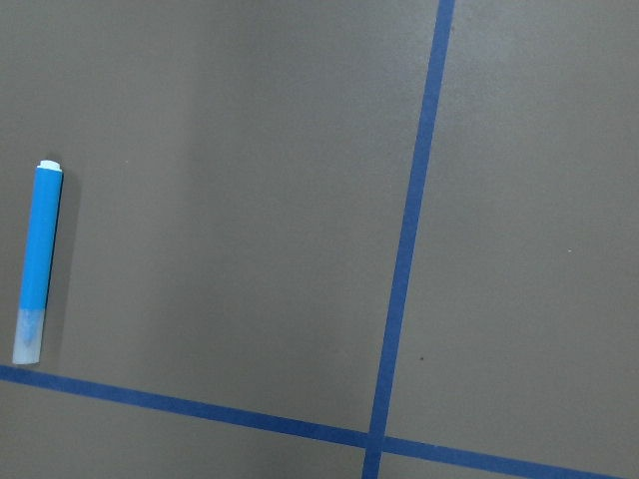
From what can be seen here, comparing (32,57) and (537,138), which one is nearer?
(537,138)

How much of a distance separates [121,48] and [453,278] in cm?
27.1

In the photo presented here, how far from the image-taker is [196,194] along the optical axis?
30.6 centimetres

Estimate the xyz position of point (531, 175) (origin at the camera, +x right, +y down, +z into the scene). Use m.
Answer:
(0.135, -0.040, 0.293)

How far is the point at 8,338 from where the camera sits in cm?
30.9

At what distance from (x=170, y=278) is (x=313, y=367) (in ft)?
0.362

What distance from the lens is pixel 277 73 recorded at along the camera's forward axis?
306mm

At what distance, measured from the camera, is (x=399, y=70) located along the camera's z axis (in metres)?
0.301

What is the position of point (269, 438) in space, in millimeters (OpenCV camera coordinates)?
(-33, 129, 296)

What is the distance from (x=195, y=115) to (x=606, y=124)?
266mm

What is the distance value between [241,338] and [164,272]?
0.067 meters

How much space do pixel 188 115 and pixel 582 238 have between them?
0.267 metres

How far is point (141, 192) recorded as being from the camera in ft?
1.011

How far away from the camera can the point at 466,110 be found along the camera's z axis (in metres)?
0.297

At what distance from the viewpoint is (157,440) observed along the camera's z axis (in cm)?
30.0

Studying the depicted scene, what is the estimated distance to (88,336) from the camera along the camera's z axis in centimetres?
30.6

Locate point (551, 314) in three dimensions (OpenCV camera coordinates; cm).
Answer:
(14.6, 4.8, 28.9)

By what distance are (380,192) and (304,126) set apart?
0.219 ft

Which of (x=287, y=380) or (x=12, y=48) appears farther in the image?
(x=12, y=48)

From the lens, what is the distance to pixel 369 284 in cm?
29.7

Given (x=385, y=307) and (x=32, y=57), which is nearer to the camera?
(x=385, y=307)
